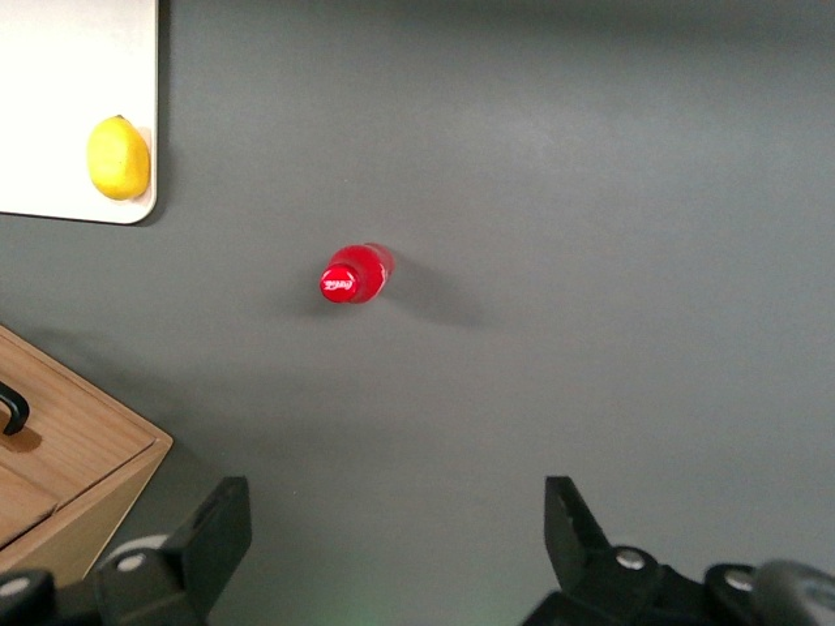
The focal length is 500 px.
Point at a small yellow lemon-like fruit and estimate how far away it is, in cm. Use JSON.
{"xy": [118, 150], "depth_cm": 49.7}
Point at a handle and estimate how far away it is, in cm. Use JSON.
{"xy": [16, 403], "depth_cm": 45.3}
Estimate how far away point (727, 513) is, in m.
0.61
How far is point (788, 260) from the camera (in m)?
0.56
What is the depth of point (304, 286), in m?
0.56
